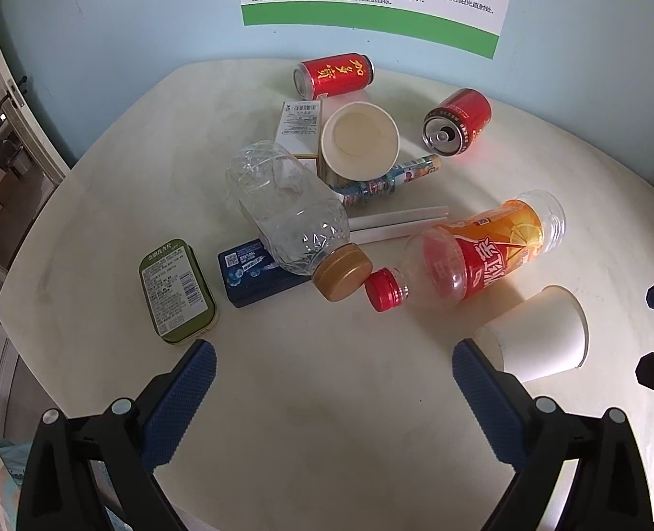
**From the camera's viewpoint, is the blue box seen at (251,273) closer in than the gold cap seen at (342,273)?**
no

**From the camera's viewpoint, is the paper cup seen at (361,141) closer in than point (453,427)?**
no

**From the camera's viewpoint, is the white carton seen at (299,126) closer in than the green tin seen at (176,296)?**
no

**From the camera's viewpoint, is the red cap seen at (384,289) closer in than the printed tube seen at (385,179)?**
yes

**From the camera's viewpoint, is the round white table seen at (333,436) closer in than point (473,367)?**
no

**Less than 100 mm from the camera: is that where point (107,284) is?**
no

